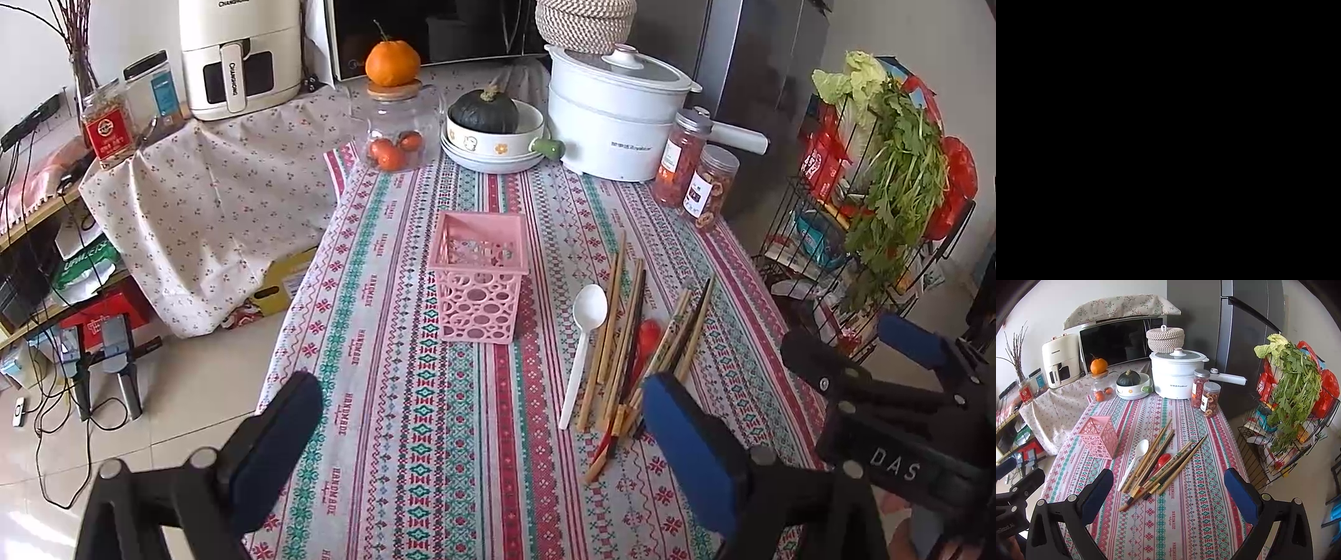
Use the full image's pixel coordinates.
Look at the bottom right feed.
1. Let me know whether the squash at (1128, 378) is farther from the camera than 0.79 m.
Nope
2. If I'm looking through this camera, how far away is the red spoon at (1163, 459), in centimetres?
33.3 cm
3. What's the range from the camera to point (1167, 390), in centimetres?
50.7 cm
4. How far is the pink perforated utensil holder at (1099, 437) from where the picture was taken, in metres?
0.275 m
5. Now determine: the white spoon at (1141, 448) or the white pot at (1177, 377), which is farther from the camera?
The white pot
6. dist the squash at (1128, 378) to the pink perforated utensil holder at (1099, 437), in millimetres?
321 mm
